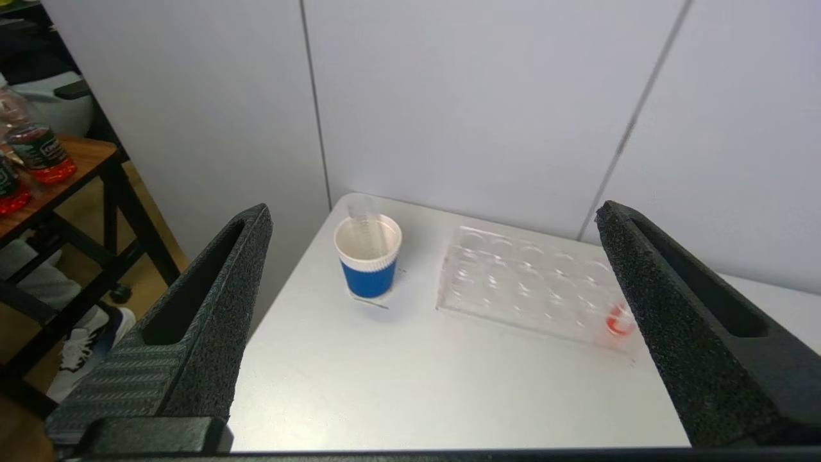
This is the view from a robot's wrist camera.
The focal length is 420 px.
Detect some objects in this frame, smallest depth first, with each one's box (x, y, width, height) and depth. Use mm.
blue and white cup: [334, 214, 68, 84]; 496 mm
clear plastic tray: [437, 227, 204, 126]; 541 mm
red mouthwash bottle: [0, 74, 76, 110]; 670 mm
small red-tinted vial: [5, 123, 71, 61]; 685 mm

